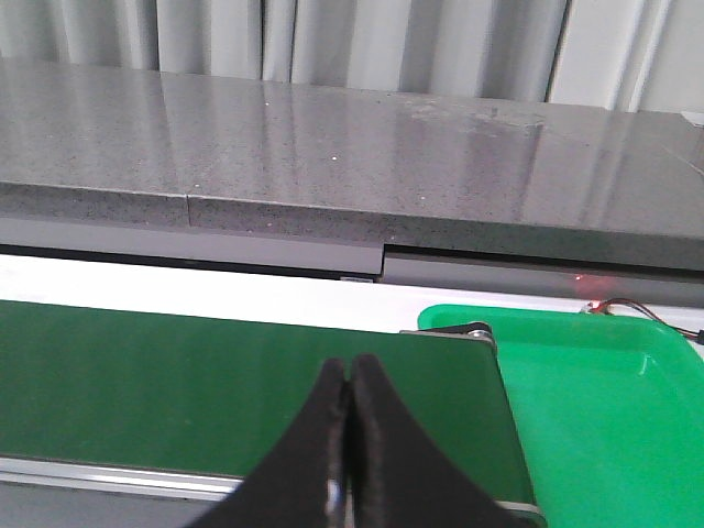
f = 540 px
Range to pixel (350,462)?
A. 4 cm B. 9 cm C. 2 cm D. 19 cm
B.
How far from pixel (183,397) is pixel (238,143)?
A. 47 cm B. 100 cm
A.
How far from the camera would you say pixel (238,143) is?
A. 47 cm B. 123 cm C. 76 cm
C.
